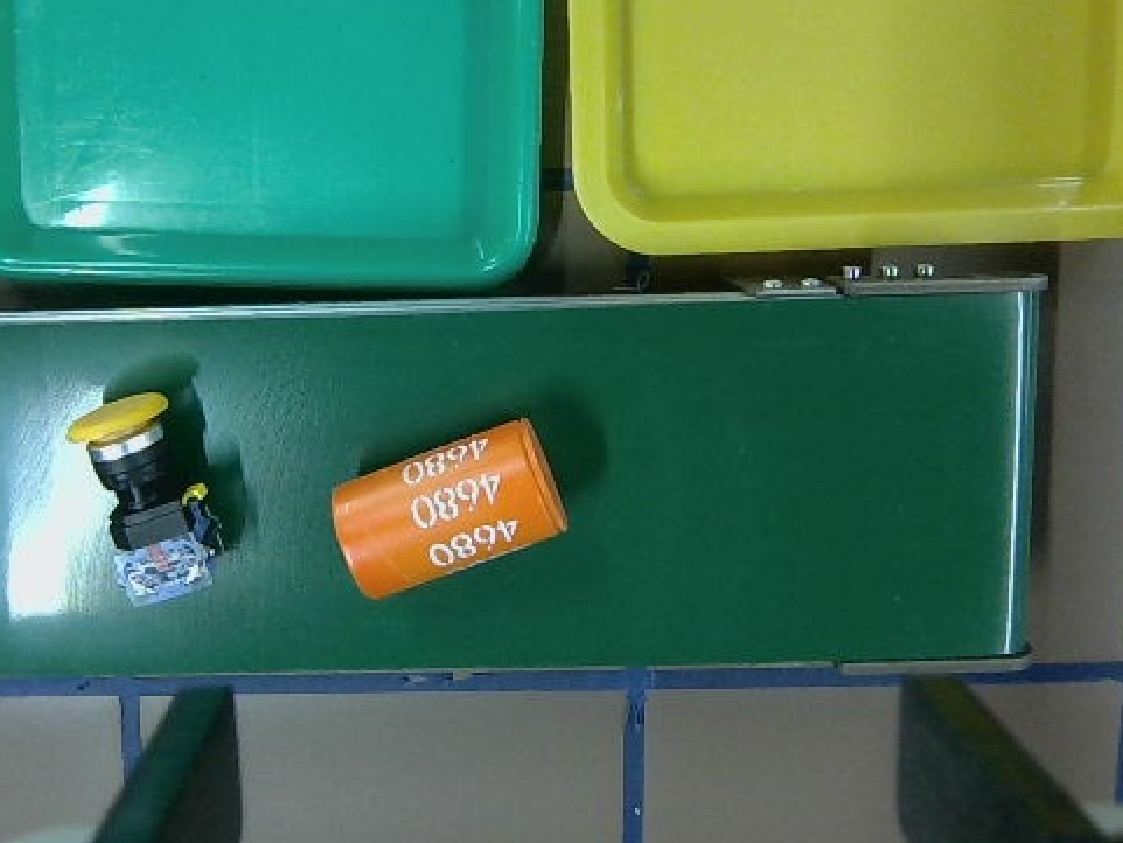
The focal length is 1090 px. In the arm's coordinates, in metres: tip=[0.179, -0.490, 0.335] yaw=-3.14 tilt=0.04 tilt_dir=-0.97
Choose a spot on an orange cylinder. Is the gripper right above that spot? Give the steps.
Orange cylinder: pixel (468, 500)
Going straight down, the gripper lands at: (527, 403)
Offset right in the image ≈ -0.023 m
Offset up in the image ≈ -0.032 m
Image right, in the arm's axes = (cos(yaw), sin(yaw)) = (cos(-3.14), sin(-3.14)) = (-1.000, -0.002)
Image up, in the arm's axes = (-sin(yaw), cos(yaw)) = (0.002, -1.000)
Move = offset right · image right + offset up · image up = -0.023 · (-1.000, -0.002) + (-0.032) · (0.002, -1.000) = (0.023, 0.032) m
New position = tip + move = (0.179, -0.490) + (0.023, 0.032) = (0.202, -0.458) m
Length of the move = √(0.023² + 0.032²) = 0.039 m
Lined up (within 0.02 m)? 0.039 ≥ 0.02, so no
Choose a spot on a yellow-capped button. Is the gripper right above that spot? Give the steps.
Yellow-capped button: pixel (115, 419)
Going straight down, the gripper lands at: (527, 403)
Offset right in the image ≈ -0.158 m
Offset up in the image ≈ -0.001 m
Image right, in the arm's axes = (cos(yaw), sin(yaw)) = (cos(-3.14), sin(-3.14)) = (-1.000, -0.002)
Image up, in the arm's axes = (-sin(yaw), cos(yaw)) = (0.002, -1.000)
Move = offset right · image right + offset up · image up = -0.158 · (-1.000, -0.002) + (-0.001) · (0.002, -1.000) = (0.158, 0.001) m
New position = tip + move = (0.179, -0.490) + (0.158, 0.001) = (0.337, -0.489) m
Length of the move = √(0.158² + 0.001²) = 0.158 m
Lined up (within 0.02 m)? 0.158 ≥ 0.02, so no
